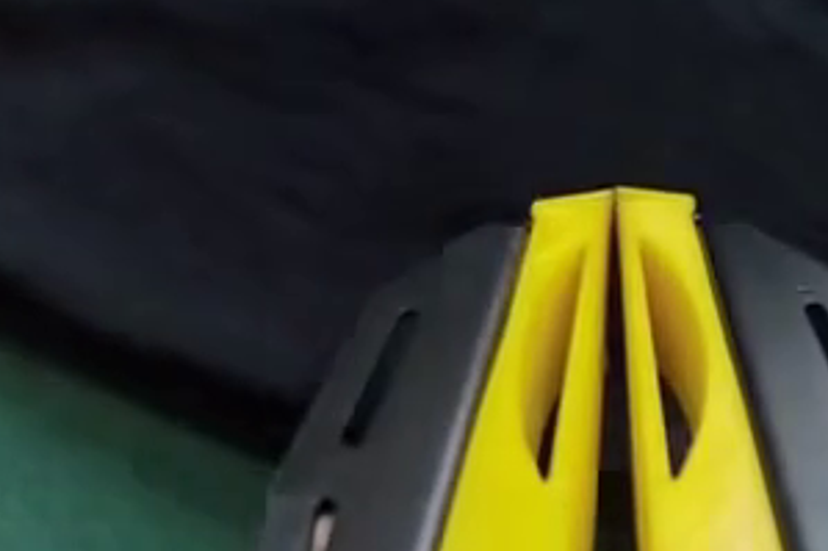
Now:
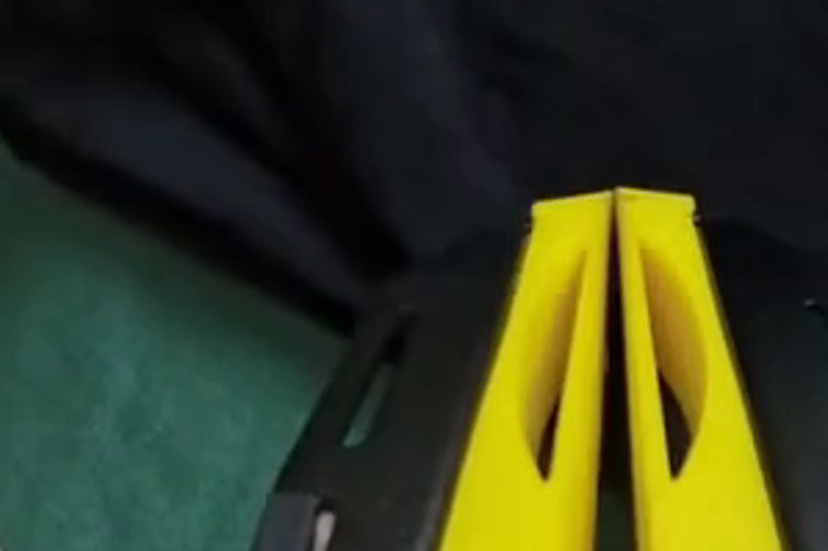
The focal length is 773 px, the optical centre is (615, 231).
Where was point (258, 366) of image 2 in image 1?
[105, 475]
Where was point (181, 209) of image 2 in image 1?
[32, 312]
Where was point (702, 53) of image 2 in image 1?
[547, 140]
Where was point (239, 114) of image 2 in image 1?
[98, 218]
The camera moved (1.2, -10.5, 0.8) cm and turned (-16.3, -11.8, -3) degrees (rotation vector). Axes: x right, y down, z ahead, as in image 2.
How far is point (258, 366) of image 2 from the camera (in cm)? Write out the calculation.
Same point in image 1: (105, 475)
Lens distortion: too large to triangulate
Depth by eye ≈ 62.0 cm
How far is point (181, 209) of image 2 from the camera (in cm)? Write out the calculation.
Same point in image 1: (32, 312)
Lens distortion: too large to triangulate
Depth by eye ≈ 63.2 cm
